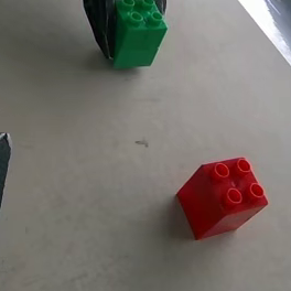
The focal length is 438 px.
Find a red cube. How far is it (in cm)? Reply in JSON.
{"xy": [221, 195], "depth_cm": 22.6}
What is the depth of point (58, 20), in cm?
31.7
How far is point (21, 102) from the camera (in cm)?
26.7
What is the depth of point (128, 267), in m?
0.225
